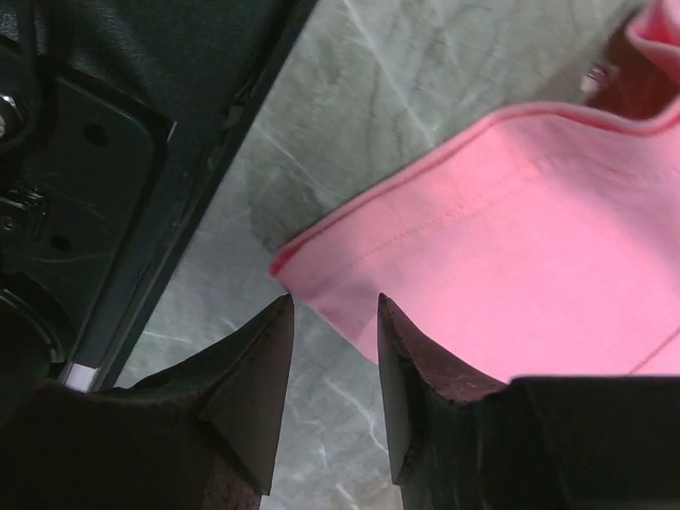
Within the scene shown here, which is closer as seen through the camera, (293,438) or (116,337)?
(116,337)

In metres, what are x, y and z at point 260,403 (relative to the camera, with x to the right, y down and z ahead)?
(-0.020, 0.035, 0.097)

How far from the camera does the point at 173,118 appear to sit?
114 mm

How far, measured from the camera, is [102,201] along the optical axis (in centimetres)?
12.2

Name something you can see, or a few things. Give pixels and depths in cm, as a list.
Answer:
- pink t-shirt (531, 276): 15.6 cm

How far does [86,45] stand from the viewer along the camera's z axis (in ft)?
0.334

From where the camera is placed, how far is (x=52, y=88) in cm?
10.4

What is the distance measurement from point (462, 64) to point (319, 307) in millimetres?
96

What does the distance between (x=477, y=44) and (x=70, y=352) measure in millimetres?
179

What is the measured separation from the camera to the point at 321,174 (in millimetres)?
127

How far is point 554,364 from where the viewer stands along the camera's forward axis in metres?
0.189

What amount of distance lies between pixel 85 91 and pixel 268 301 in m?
0.087

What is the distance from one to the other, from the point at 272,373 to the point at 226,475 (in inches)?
1.48

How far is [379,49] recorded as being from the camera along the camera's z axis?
0.350 feet

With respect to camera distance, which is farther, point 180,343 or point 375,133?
point 180,343

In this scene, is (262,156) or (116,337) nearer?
(262,156)

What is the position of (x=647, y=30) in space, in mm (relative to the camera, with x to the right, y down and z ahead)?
(75, -56, 104)

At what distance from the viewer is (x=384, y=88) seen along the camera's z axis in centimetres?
11.3
